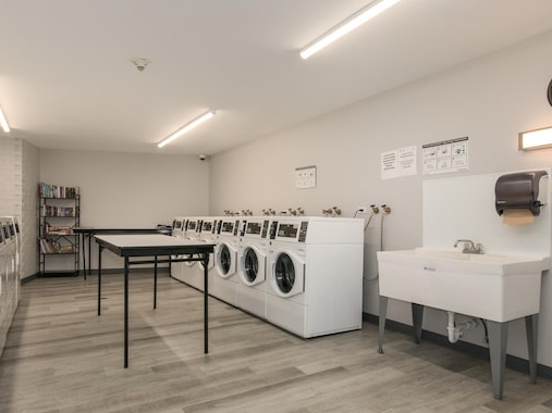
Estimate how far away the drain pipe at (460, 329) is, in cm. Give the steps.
Edges: (447, 322), (479, 322)
True size ≈ 25.2 cm
Size in the image = 479 − 447 = 32 px
Focal length ≈ 370 px
Distance = focal length × true size ÷ size in the image = 370 × 25.2 ÷ 32 = 291.4 cm
